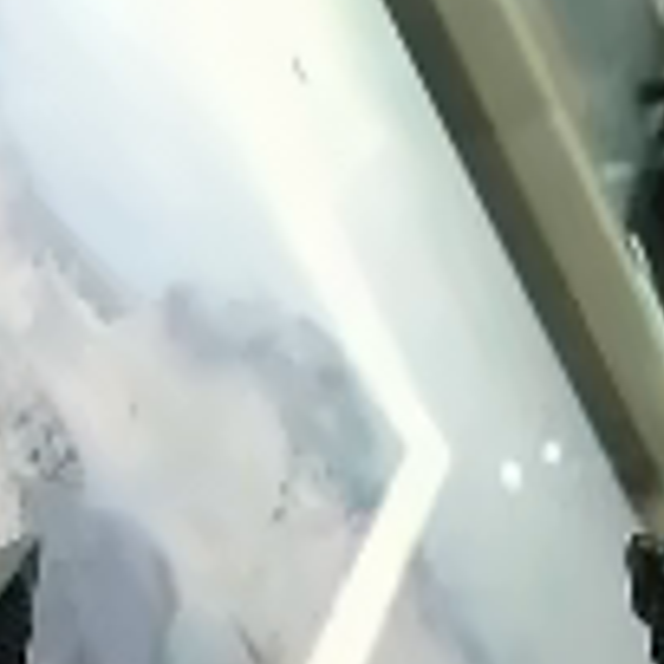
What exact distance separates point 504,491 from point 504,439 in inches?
0.93

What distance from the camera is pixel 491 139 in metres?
0.718

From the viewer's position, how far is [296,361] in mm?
521

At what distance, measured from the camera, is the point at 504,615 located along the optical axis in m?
0.612

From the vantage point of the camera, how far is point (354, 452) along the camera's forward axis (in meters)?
0.540

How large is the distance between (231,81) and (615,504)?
0.318 metres

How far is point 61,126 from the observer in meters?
0.439

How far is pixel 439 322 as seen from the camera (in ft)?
2.049

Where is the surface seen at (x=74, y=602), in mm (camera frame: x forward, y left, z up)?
(397, 65, -69)

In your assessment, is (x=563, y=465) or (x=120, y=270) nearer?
(x=120, y=270)

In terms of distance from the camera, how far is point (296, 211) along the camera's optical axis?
0.545 metres

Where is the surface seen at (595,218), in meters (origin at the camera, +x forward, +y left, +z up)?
(0.762, -0.128, 0.055)

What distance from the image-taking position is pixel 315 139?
1.871 feet

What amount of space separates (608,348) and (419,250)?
0.190 m

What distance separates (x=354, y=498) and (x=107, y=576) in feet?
0.457

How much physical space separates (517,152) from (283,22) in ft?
0.658

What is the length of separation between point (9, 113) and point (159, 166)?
68 millimetres

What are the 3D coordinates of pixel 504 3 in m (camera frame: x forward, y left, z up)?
(0.720, -0.079, 0.151)

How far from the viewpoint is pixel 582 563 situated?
2.266ft
